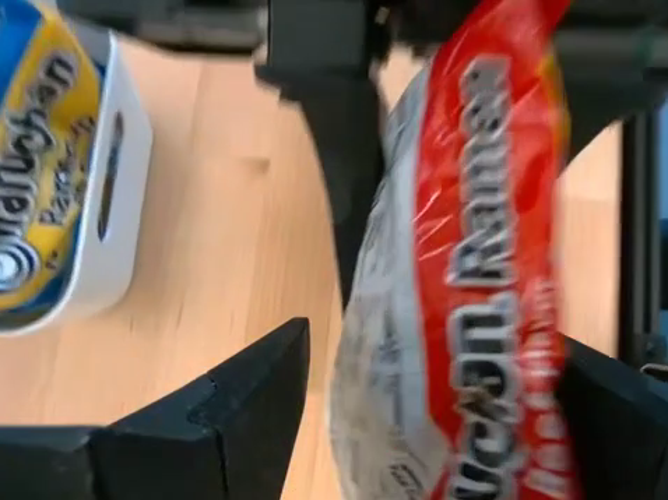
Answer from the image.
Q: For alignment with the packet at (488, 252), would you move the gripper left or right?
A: right
